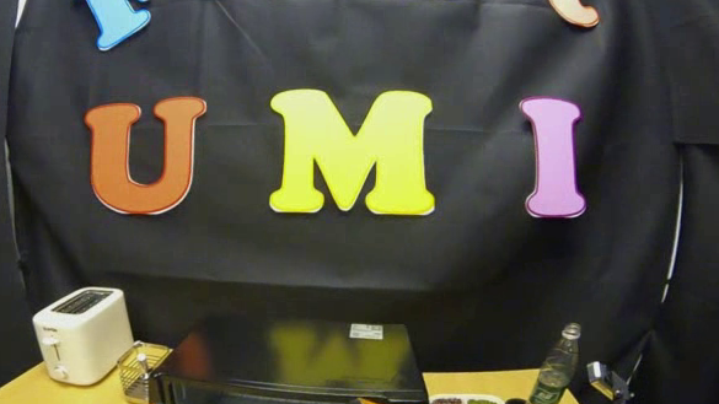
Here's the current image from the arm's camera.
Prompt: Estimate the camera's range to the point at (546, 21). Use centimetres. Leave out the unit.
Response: 74.6

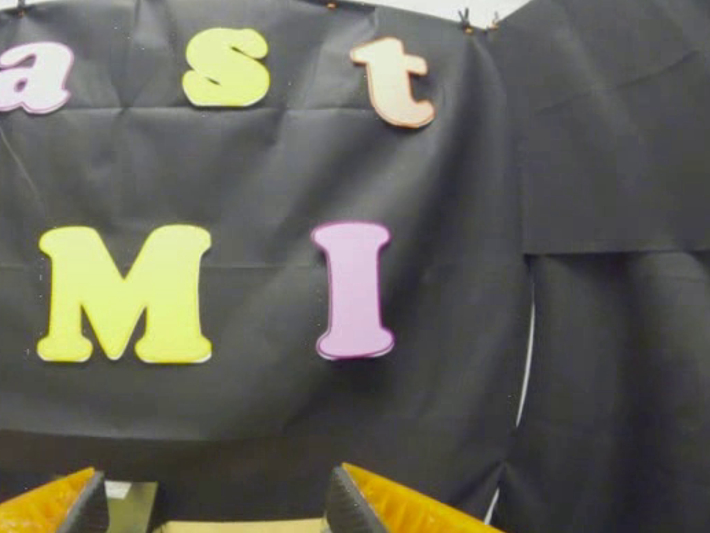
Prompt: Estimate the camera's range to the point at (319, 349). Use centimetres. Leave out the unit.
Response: 82.6

